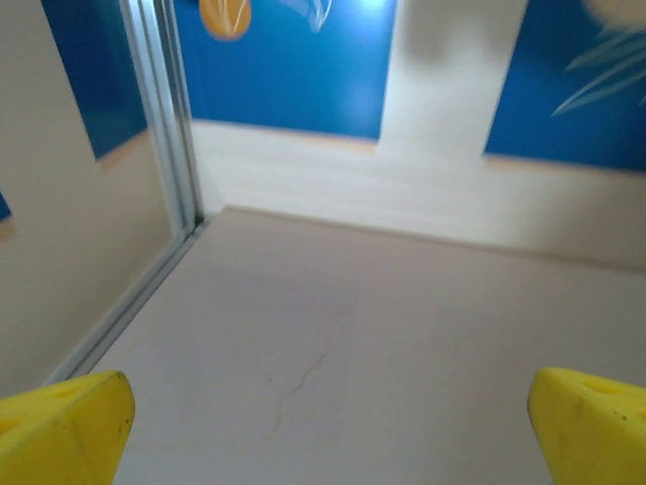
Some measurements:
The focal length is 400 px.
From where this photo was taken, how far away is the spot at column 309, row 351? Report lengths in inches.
about 15.3 in

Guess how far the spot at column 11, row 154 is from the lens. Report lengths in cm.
about 32.9 cm

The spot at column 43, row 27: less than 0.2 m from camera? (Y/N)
N

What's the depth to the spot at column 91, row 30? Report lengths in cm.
about 39.1 cm

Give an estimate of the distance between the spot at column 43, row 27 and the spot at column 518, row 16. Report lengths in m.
about 0.438 m

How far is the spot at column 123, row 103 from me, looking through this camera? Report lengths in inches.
about 17.8 in

